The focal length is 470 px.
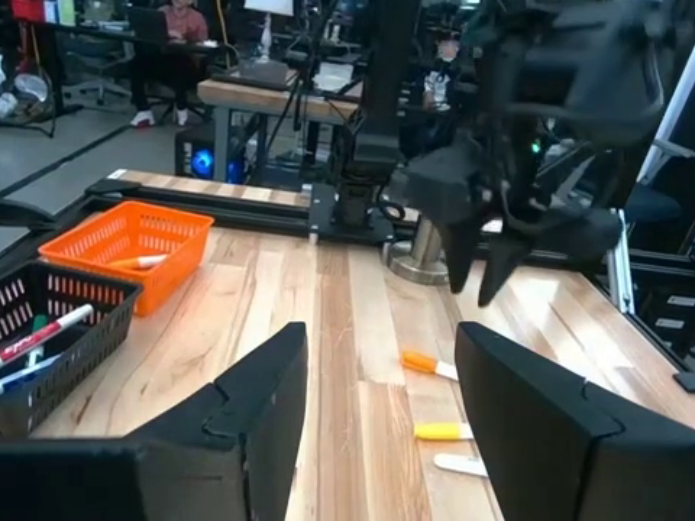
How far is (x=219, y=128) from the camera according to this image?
1.895 meters

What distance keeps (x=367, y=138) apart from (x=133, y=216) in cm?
30.2

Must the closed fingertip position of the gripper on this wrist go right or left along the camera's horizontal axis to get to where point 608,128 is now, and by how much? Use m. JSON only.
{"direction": "right", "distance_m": 0.136}

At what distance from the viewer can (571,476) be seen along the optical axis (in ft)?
0.209

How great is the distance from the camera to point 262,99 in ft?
5.988

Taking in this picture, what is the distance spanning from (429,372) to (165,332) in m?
0.252

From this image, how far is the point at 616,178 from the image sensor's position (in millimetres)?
643

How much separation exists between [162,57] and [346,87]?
241.8 cm

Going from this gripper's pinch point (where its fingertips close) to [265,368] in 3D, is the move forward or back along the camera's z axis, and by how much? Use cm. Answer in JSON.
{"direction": "back", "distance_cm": 3.0}

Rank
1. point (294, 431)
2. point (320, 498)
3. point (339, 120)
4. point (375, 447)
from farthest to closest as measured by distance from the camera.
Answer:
1. point (339, 120)
2. point (375, 447)
3. point (320, 498)
4. point (294, 431)

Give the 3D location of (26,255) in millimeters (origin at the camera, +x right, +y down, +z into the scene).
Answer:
(-345, -5, 497)

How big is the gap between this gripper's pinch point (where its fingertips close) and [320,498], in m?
0.245

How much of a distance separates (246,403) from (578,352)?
53.1 centimetres

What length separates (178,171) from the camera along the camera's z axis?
244.8 centimetres

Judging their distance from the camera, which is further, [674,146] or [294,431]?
[674,146]

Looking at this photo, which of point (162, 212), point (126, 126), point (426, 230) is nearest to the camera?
point (162, 212)

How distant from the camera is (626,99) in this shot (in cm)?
25.6

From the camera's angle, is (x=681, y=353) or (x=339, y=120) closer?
(x=681, y=353)

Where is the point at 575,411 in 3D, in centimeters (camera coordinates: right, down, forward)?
(3.2, 2.1, 6.5)

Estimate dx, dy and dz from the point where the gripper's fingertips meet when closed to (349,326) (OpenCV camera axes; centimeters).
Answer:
(-0.7, 4.9, 38.5)

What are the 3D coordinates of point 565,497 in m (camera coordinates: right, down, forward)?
(0.030, 0.033, 0.065)

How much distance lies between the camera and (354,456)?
1.130 feet

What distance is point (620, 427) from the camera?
6.1 cm

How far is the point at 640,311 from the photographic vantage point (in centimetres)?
72.6

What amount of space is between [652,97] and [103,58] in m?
4.423

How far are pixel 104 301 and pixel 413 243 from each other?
1.237 ft

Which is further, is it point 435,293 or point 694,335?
point 694,335
